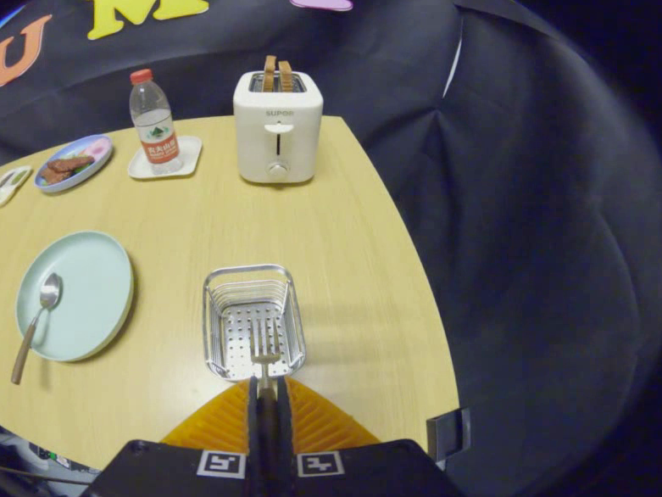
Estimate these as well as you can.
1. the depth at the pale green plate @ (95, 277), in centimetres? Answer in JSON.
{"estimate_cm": 26.0}
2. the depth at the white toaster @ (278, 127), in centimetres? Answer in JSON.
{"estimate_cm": 32.0}
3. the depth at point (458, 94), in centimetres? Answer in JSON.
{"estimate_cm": 61.4}
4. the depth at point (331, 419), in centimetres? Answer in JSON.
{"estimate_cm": 9.1}
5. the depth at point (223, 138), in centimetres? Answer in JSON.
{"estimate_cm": 50.3}
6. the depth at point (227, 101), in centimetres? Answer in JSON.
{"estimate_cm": 61.7}
